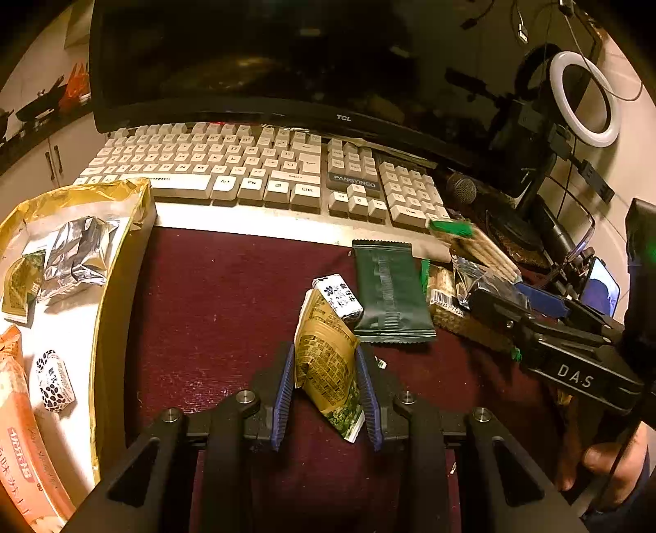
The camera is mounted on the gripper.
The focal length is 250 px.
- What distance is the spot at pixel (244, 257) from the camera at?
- Roughly 7.0 inches.
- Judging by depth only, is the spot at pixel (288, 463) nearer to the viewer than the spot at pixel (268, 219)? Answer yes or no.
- Yes.
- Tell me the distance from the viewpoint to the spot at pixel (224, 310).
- It's 5.8 inches away.
